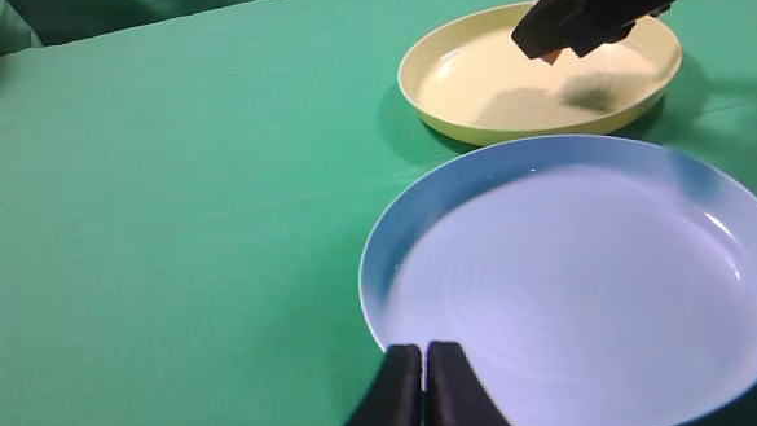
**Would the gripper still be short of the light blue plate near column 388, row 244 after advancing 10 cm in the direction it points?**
Yes.

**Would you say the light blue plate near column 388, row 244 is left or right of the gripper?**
Left.

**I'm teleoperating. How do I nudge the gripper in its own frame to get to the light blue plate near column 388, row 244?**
Left 1.7 cm, down 5.8 cm, forward 20.7 cm.

